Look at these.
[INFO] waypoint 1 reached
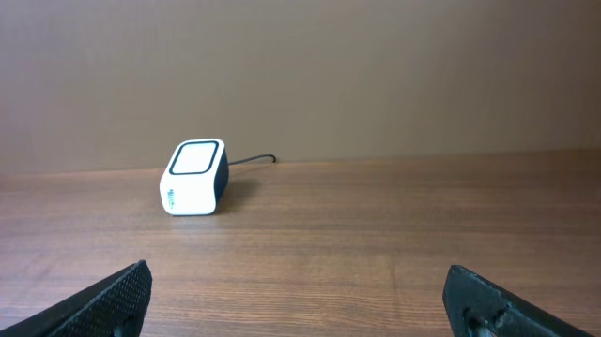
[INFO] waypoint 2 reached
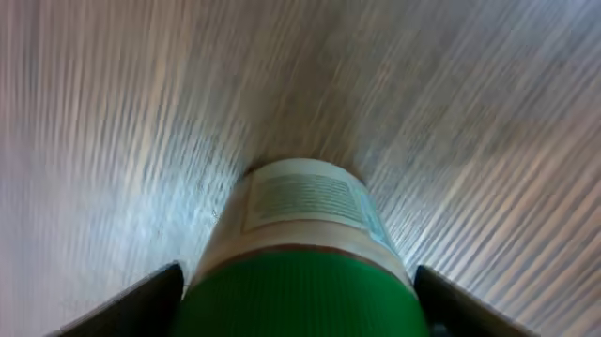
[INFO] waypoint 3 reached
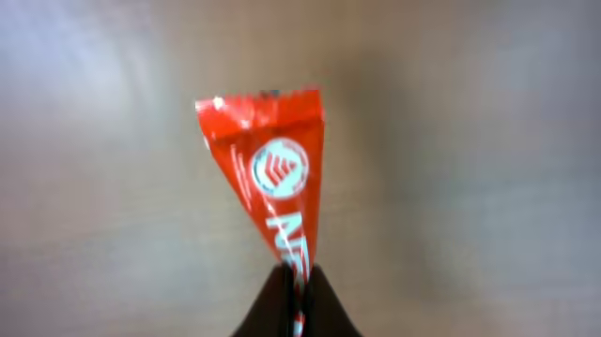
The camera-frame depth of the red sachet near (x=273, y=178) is 7.5cm.
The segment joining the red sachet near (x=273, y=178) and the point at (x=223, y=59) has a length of 8.5cm.
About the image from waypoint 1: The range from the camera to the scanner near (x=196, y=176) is 47.1cm.
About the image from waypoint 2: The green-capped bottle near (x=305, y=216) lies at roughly 8.5cm from the camera.
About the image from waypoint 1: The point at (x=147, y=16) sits 54.6cm from the camera.
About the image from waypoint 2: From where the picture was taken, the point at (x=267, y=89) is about 11.7cm away.
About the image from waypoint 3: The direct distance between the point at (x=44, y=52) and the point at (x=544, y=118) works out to 23.6cm.
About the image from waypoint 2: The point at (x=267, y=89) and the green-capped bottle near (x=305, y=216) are 5.6cm apart.
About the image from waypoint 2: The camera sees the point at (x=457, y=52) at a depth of 11.0cm.
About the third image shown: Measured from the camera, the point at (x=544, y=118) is 14.7cm away.
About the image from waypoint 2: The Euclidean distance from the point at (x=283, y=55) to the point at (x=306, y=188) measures 5.1cm.
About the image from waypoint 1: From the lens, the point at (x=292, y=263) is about 36.6cm away.
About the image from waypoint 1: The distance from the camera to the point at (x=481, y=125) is 57.6cm.
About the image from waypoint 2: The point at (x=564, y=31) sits 10.7cm from the camera.
